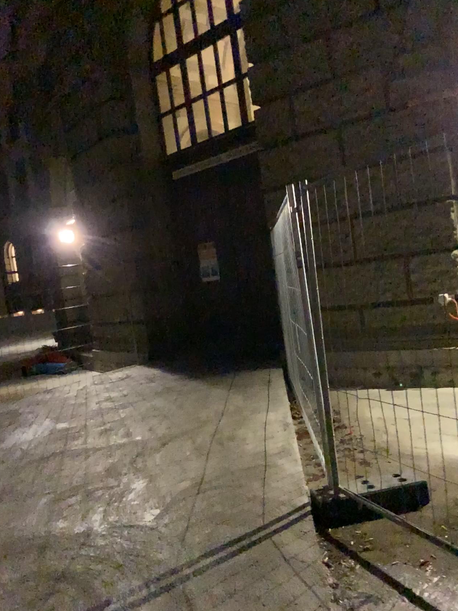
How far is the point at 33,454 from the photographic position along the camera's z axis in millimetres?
4979

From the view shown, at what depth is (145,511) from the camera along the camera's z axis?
3527mm

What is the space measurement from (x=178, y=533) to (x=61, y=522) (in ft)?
2.64

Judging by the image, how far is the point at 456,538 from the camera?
268 cm

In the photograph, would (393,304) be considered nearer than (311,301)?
Yes

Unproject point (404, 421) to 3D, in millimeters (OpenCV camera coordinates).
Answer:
(834, 553, 2757)

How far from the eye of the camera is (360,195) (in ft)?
9.51

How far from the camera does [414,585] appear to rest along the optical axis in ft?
8.42

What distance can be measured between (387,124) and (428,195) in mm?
431

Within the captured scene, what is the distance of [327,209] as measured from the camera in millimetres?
3204

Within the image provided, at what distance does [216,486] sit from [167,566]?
36.0 inches

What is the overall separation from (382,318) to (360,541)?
119 centimetres

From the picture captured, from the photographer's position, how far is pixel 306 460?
3.99 metres

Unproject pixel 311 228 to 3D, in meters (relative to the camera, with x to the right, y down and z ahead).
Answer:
(0.48, -0.44, 3.35)

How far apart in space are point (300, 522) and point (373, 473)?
681 millimetres

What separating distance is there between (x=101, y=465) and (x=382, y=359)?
2.52 metres

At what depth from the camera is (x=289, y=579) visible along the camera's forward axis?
2.67 metres

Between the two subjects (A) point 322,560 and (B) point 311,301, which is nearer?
(A) point 322,560

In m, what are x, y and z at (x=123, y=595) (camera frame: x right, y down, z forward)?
(-0.48, 1.33, 2.67)

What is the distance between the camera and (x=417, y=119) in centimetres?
242
